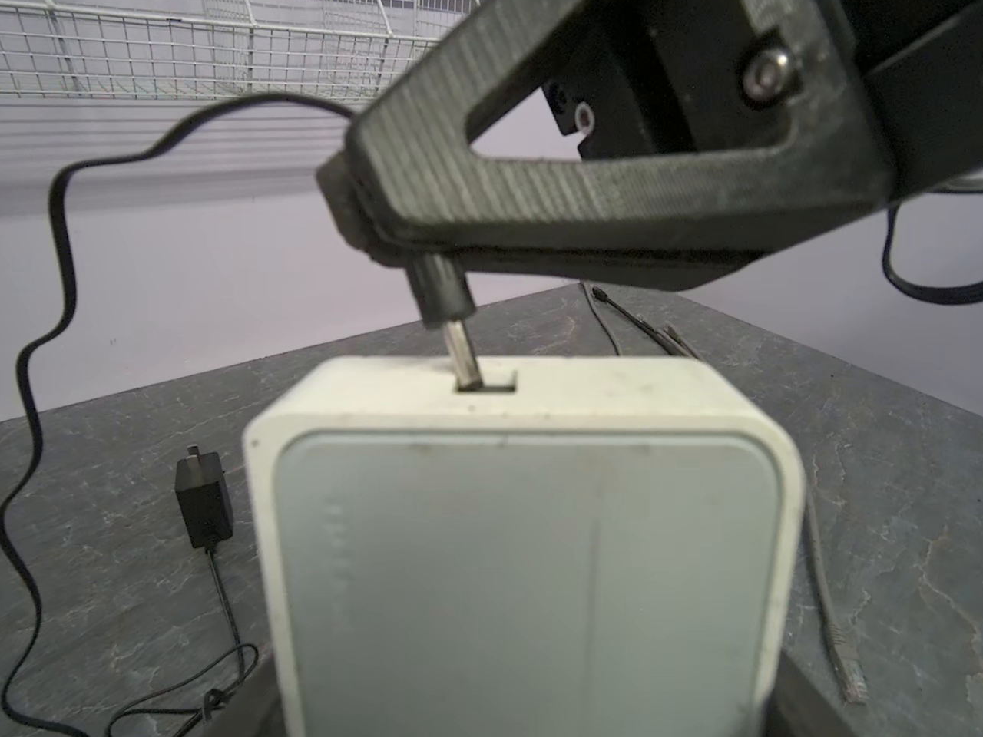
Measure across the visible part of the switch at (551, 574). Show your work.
Actual size ≈ 6.9 cm
Opposite edges: (262, 574), (793, 574)
Size in pixels = 793 − 262 = 531 px
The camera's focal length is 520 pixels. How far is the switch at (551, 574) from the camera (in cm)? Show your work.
Distance = focal length × actual size / size in pixels = 520 × 6.9 / 531 = 6.8 cm
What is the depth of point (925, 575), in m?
0.369
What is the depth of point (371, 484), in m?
0.064
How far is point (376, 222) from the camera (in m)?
0.069
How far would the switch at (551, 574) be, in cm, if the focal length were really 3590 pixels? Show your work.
Distance = focal length × actual size / size in pixels = 3590 × 6.9 / 531 = 46.6 cm
